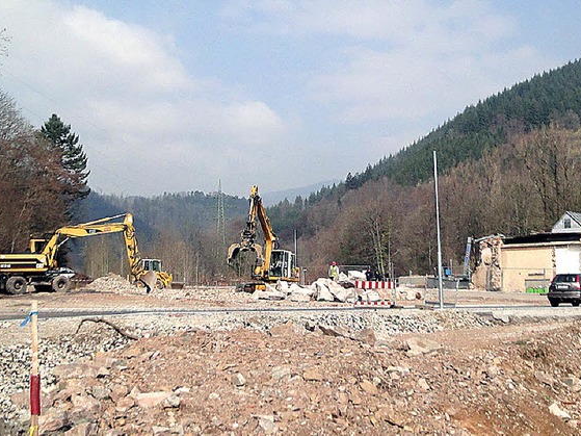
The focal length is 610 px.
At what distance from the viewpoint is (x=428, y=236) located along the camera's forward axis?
7208 cm

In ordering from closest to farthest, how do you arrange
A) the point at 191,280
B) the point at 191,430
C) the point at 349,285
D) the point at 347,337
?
the point at 191,430, the point at 347,337, the point at 349,285, the point at 191,280

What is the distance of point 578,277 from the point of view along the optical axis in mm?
28308

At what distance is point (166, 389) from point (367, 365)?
3.64 meters

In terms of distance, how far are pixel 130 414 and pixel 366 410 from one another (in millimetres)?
3616

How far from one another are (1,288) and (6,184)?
1715 centimetres

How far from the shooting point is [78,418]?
911cm

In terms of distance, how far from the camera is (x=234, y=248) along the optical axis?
3515cm

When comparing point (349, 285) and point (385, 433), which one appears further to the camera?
point (349, 285)

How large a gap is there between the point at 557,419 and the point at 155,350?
8.09 m

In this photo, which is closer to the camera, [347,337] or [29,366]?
[29,366]

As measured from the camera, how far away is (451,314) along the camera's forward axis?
21717 mm

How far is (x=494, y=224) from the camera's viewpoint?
63497 millimetres

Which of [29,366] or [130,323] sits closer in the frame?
[29,366]

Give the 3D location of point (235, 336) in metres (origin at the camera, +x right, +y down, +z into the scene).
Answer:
(-1.22, 2.63, 13.64)

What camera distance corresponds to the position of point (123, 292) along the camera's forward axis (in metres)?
35.5

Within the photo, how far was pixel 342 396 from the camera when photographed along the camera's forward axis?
31.9ft

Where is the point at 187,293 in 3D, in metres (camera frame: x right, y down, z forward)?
(-6.06, 4.48, 36.34)

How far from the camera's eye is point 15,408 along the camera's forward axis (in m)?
9.87

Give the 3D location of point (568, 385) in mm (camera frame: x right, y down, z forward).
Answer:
(6415, 3869, 14036)

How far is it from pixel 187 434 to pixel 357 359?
12.9 feet

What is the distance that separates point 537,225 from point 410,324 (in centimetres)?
4283

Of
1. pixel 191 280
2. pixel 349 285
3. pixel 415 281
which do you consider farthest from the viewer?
pixel 191 280
